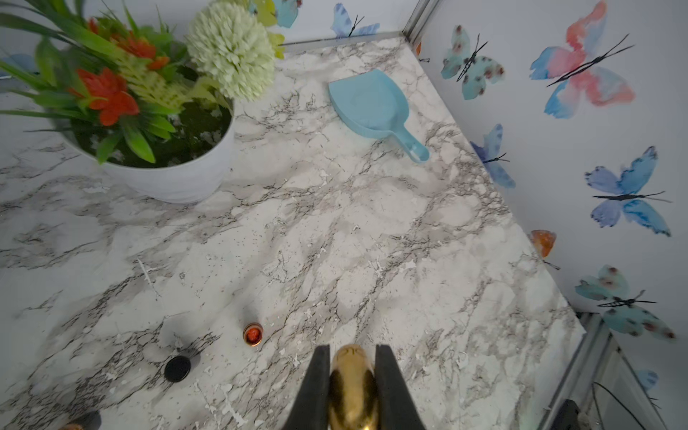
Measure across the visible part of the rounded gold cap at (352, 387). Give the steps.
Actual size ~ 1.4 cm
Opposite edges: (329, 387), (376, 387)
Size in the image = 376 - 329 = 47 px
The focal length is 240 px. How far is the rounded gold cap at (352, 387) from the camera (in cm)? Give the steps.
Depth = focal length * actual size / size in the image = 240 * 1.4 / 47 = 7.1 cm
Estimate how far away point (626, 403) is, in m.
0.465
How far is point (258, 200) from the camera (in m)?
0.320
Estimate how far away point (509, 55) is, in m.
0.465
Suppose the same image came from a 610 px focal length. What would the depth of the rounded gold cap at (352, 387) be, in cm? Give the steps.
Depth = focal length * actual size / size in the image = 610 * 1.4 / 47 = 18.2 cm
